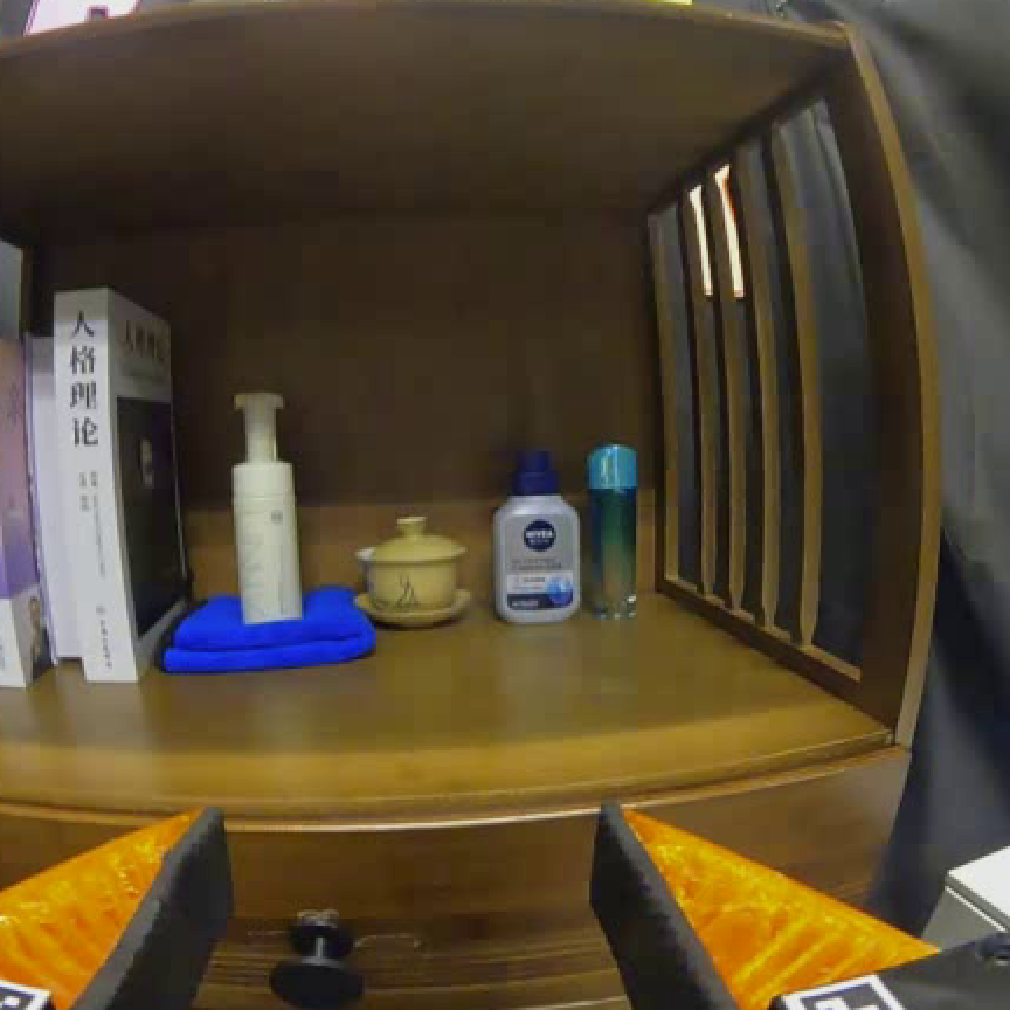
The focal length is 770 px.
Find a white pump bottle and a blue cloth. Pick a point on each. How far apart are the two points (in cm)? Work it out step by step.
White pump bottle: at (263, 492), depth ≈ 50.1 cm
Blue cloth: at (326, 637), depth ≈ 46.1 cm
Difference across the image ≈ 11.4 cm
Depth difference = 50.1 - 46.1 = 4.0 cm
Total distance = √(difference across the image² + depth difference²) = √(11.4² + 4.0²) = 12.1 cm
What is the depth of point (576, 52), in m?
0.300
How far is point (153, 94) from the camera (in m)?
0.314
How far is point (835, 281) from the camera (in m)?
0.984
